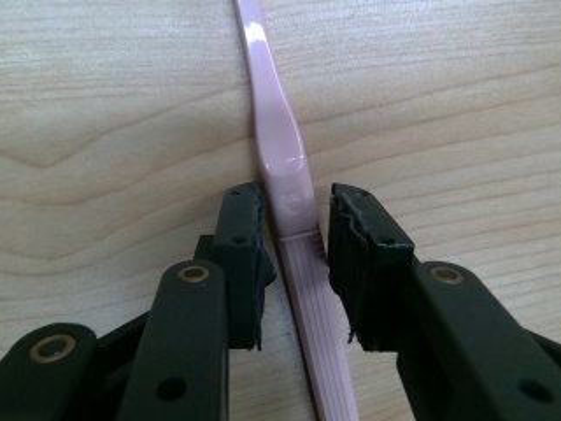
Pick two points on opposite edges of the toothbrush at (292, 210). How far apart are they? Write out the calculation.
Real size ≈ 1.1 cm
Edges: (273, 215), (316, 206)
Size in the image = √((316 - 273)² + (215 - 206)²) = 44 px
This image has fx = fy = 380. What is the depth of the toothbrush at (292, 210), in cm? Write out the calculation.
Distance = focal length · real size / size in the image = 380 · 1.1 / 44 = 9.5 cm
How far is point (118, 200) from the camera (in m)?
0.10
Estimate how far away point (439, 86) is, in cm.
10.7
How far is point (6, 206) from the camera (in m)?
0.10
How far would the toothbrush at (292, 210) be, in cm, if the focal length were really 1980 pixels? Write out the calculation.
Distance = focal length · real size / size in the image = 1980 · 1.1 / 44 = 49.5 cm
